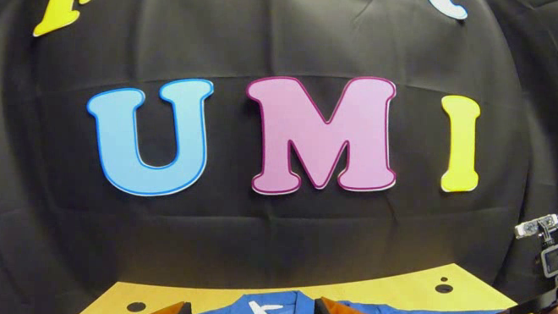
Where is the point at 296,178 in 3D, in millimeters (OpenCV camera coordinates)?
(41, 55, 622)

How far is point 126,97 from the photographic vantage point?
1.879ft

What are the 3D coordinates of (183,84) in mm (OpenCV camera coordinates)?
(-218, -198, 582)

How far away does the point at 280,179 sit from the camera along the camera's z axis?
62.4cm

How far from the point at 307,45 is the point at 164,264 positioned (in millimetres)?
759

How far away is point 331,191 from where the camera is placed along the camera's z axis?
62.9 cm

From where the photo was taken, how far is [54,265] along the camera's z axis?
57.4 cm

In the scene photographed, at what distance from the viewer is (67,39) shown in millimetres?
542

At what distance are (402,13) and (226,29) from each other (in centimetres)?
44.4

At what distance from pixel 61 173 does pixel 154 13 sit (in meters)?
0.576

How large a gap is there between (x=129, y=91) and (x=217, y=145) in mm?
272

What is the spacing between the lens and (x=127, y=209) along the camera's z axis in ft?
2.077

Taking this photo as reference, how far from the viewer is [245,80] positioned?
0.594 meters

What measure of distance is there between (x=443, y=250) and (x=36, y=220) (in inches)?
49.49

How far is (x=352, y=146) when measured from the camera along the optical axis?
1.990ft

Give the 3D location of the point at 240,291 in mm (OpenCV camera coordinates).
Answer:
(-100, 423, 659)

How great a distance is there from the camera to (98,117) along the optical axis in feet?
1.887

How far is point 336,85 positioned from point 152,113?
0.439 meters
